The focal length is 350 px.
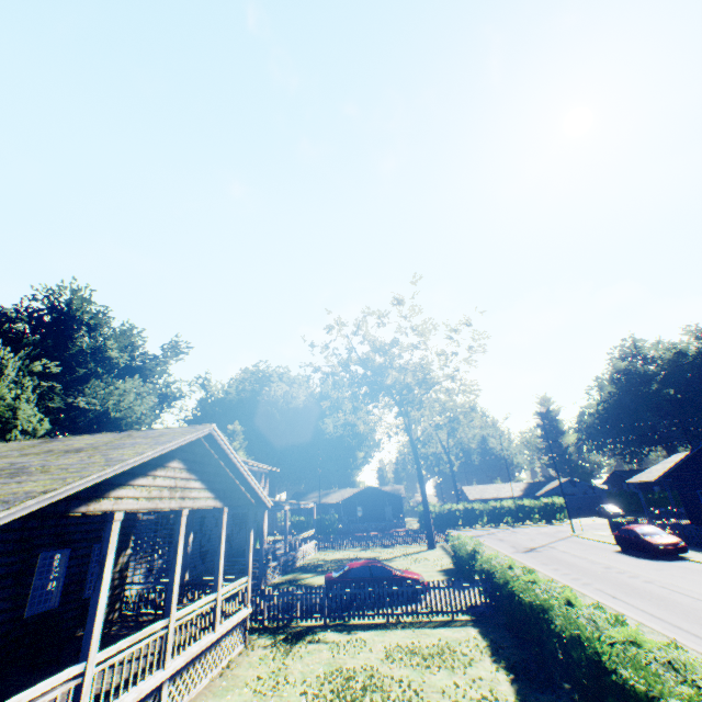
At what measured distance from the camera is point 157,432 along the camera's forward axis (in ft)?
32.1

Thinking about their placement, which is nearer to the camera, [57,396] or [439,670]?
[439,670]

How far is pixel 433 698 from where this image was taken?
8336mm

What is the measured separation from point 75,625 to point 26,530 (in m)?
4.84

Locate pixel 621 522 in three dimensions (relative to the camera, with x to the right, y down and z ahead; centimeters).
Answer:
(2448, 1554, 3178)

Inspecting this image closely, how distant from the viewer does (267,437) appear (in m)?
75.9

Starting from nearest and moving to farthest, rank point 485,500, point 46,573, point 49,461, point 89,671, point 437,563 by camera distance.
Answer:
point 89,671, point 49,461, point 46,573, point 437,563, point 485,500

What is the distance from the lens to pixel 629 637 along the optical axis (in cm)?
672

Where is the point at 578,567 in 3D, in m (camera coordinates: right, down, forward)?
(13.37, 12.73, 20.62)

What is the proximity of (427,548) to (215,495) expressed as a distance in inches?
1065

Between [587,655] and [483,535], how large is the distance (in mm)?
36099

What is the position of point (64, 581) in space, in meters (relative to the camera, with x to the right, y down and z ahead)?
(-9.10, 7.33, 11.14)

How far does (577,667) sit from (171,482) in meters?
10.0

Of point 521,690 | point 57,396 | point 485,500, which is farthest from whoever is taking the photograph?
point 485,500

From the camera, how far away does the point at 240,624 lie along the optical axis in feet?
40.1

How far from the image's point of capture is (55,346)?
38.3 meters

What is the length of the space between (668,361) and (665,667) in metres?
86.8

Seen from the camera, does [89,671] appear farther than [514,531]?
No

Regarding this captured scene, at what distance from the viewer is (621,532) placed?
24844mm

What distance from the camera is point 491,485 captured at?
67.8m

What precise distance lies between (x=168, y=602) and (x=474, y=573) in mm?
16638

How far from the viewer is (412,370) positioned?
32.6m
